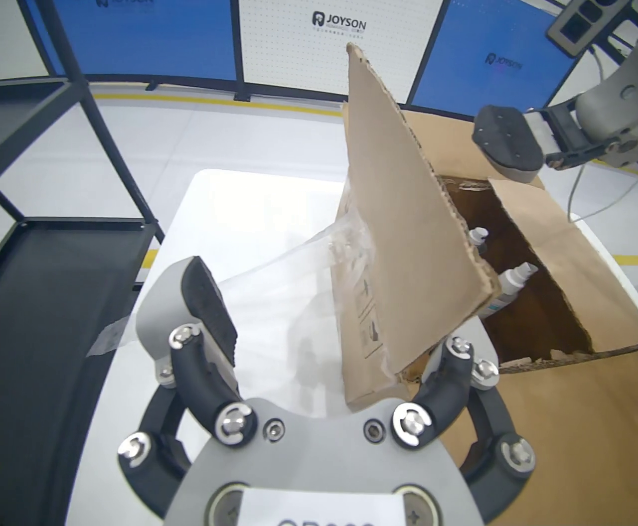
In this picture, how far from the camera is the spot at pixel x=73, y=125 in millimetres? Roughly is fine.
Estimated at 1518 mm.
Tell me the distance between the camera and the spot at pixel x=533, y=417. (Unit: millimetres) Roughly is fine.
Somewhere near 144 mm.
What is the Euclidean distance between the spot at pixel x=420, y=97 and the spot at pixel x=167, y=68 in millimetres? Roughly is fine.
Around 2183 mm, point to point.
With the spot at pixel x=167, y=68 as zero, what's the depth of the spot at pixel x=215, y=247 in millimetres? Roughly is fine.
-1458 mm.
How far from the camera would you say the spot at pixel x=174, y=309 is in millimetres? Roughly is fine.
Roughly 78 mm from the viewpoint.
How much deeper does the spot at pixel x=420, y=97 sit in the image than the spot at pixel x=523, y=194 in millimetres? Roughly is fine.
By about 1792 mm.
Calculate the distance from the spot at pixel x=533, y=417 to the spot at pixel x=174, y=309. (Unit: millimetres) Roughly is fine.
216 mm
